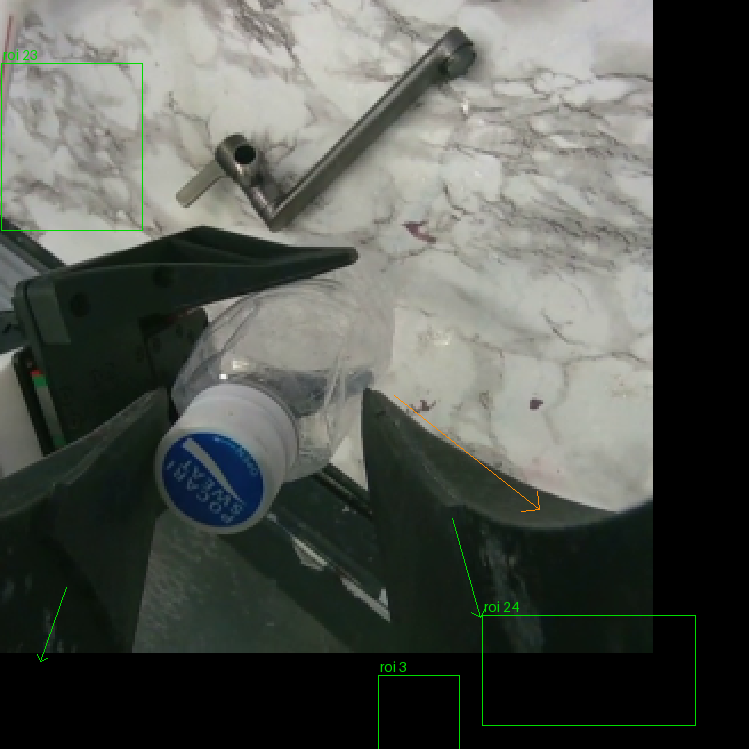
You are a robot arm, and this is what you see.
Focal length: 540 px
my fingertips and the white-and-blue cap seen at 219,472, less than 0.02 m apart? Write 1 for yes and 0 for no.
0

